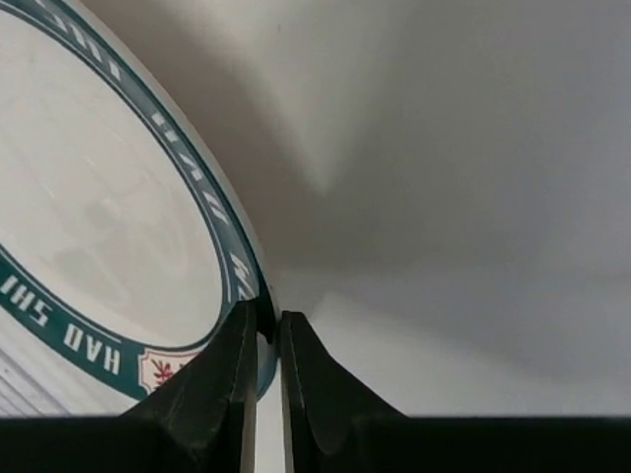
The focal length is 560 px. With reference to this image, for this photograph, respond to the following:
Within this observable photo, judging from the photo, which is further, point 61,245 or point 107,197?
point 61,245

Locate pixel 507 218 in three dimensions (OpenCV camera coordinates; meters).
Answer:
(0.042, -0.004, 0.125)

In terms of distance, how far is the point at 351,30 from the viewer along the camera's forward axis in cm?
11.2

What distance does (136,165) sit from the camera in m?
0.156

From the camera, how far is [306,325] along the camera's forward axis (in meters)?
0.126

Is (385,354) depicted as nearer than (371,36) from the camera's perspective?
No

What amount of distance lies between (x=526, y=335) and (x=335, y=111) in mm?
74

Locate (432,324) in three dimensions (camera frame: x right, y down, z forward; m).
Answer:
(0.032, 0.024, 0.156)

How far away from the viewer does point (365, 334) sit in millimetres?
172

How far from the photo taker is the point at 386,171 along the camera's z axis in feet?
0.426

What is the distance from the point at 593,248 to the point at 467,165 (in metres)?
0.031

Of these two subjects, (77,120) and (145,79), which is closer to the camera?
(145,79)

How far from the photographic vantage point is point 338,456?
0.045 m

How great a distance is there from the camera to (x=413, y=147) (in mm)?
123

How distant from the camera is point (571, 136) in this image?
0.107 m

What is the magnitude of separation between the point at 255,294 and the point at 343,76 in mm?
71

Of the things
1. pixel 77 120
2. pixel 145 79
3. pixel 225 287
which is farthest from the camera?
pixel 225 287

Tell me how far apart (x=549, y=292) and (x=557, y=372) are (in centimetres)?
2.8

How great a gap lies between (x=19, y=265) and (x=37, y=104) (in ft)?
0.302

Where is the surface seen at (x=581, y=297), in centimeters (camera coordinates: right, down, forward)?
(6.0, 1.4, 12.9)

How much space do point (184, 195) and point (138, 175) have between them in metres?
0.016

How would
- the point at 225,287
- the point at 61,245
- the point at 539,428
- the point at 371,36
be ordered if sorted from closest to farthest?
the point at 539,428
the point at 371,36
the point at 225,287
the point at 61,245

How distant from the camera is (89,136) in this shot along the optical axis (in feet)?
0.513
